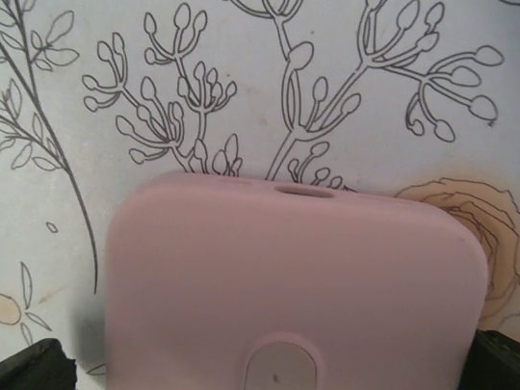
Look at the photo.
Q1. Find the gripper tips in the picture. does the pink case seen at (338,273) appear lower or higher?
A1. Higher.

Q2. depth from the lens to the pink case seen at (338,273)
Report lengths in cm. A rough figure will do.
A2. Around 8 cm.

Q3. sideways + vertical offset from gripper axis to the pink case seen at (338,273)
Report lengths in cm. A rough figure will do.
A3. Right by 1 cm / up by 3 cm.

